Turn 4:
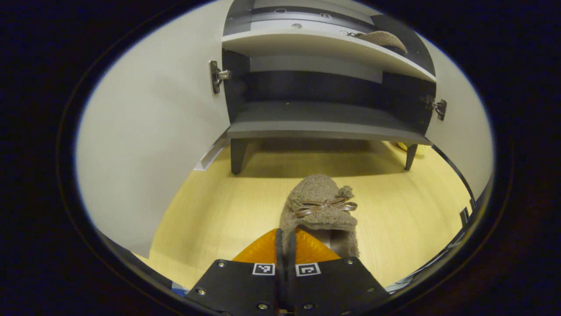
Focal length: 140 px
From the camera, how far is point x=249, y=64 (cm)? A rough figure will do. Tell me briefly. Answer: 34 cm or so.
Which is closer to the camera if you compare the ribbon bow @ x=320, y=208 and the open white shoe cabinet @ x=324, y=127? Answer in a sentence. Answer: That's the ribbon bow.
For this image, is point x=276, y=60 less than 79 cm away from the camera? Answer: yes
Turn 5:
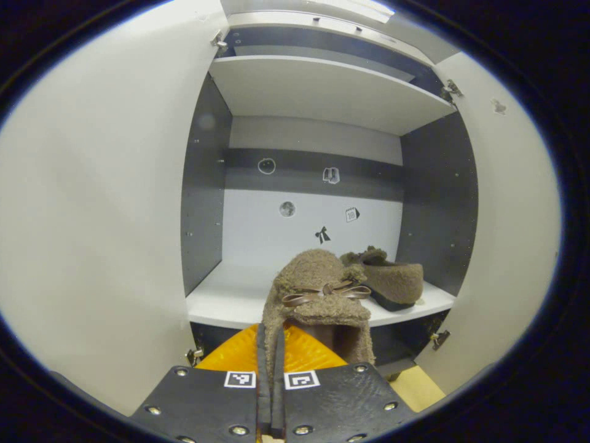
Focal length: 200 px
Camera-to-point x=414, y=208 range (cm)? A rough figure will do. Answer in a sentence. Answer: That's 47 cm.
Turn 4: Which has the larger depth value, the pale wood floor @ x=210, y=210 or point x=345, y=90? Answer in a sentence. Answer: That's point x=345, y=90.
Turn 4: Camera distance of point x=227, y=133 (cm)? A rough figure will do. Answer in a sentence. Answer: Its depth is about 22 cm.
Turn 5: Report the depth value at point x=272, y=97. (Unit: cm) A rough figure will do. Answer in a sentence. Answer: Point x=272, y=97 sits about 36 cm away.
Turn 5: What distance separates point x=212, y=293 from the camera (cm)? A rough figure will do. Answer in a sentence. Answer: It's 29 cm away.
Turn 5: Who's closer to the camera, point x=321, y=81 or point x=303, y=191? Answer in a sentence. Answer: Point x=321, y=81 is the nearer one.
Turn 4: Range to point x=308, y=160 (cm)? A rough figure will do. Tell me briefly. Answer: Depth: 33 cm.
